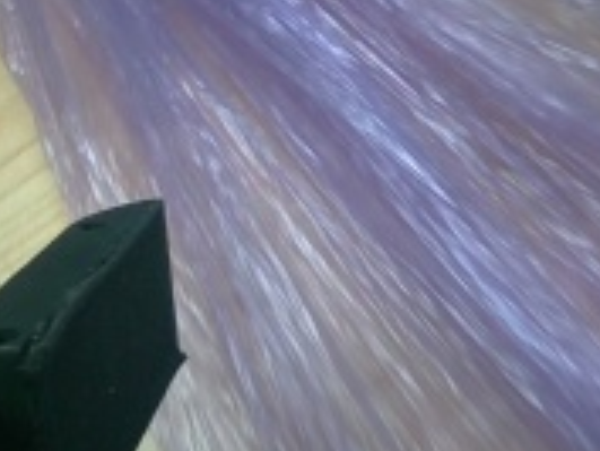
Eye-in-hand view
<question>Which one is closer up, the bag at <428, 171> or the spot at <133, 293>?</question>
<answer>spot at <133, 293></answer>
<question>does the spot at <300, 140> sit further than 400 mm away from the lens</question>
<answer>Nope.</answer>
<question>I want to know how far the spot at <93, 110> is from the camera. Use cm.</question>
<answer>17.7</answer>
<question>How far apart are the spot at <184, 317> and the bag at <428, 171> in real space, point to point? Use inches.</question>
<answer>2.3</answer>
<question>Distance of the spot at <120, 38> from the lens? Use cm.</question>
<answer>18.5</answer>
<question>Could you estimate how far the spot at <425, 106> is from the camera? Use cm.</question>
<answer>16.8</answer>
